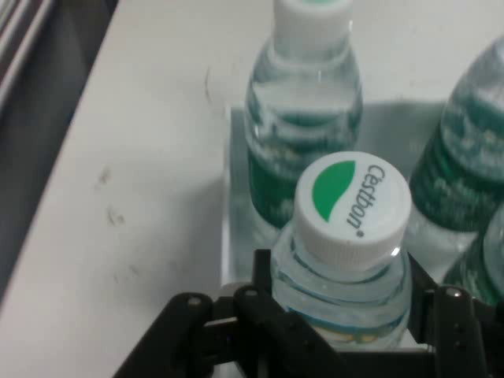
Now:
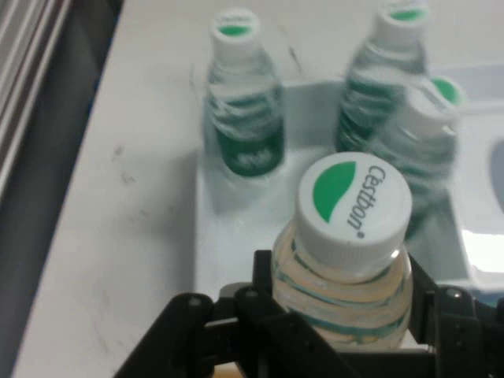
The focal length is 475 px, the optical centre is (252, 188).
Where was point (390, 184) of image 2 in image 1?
moved
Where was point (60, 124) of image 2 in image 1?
[33, 139]
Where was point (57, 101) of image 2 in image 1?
[32, 109]
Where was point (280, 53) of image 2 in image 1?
hidden
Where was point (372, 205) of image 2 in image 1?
moved
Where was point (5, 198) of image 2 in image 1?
out of view
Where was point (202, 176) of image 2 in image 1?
[228, 225]
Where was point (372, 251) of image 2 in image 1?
moved
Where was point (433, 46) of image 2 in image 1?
out of view
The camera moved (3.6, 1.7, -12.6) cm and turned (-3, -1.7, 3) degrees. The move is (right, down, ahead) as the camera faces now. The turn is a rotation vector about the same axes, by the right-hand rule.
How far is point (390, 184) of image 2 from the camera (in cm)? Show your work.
Same point in image 1: it moved, so can't triangulate
Estimated depth: about 13.6 cm
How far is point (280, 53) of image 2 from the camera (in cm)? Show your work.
Same point in image 1: hidden, so can't triangulate
Estimated depth: about 53.8 cm
